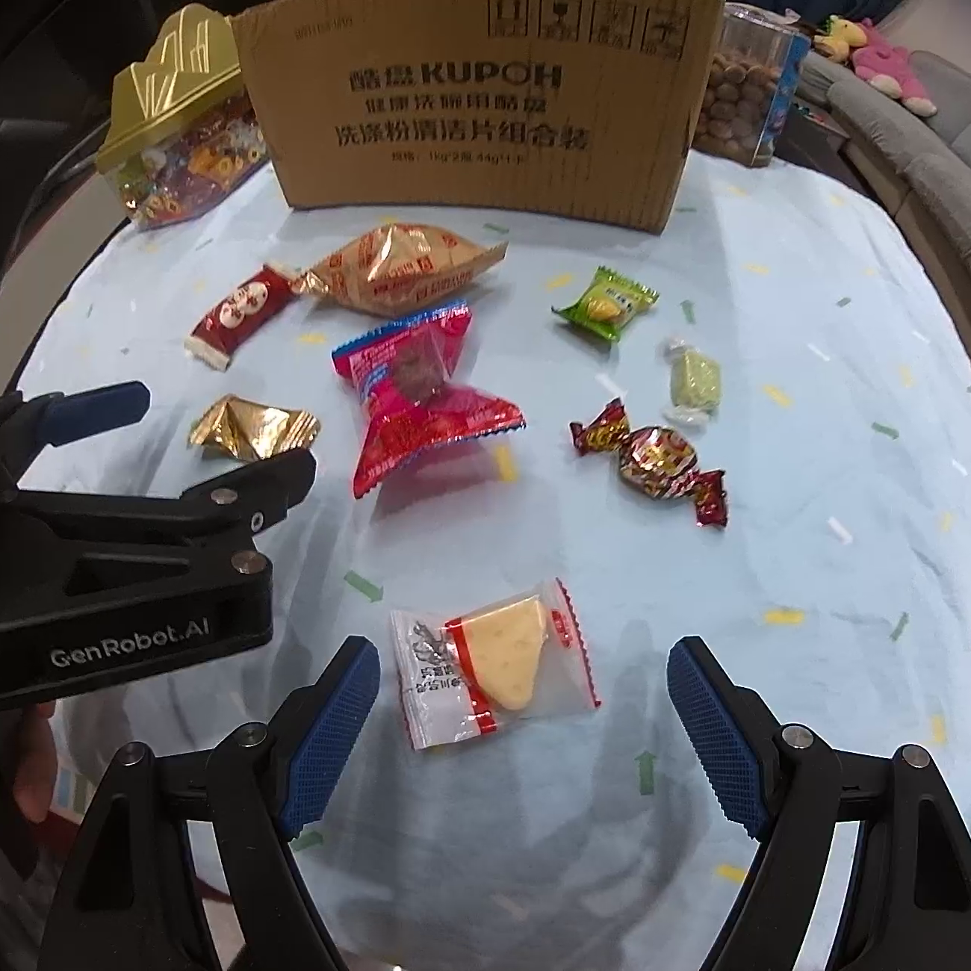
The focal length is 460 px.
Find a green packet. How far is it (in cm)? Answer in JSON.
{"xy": [614, 298], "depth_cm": 17.2}
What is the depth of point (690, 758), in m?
0.125
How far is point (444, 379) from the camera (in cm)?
13.6
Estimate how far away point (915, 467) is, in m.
0.163
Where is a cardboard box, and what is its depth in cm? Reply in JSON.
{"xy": [485, 140], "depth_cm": 17.0}
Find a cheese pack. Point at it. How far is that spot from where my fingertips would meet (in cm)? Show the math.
Where the fingertips would meet: at (527, 641), depth ~ 12.9 cm
Cheese pack: at (506, 662), depth ~ 12.8 cm
Forward = object depth - fingertip depth = 12.8 - 12.9 = -0.1 cm
Right of the fingertips ~ -0.6 cm
Down from the fingertips ~ 0.6 cm
Distance = sqrt(forward**2 + right**2 + down**2) = sqrt((-0.1)**2 + (-0.6)**2 + 0.6**2) = 0.9 cm
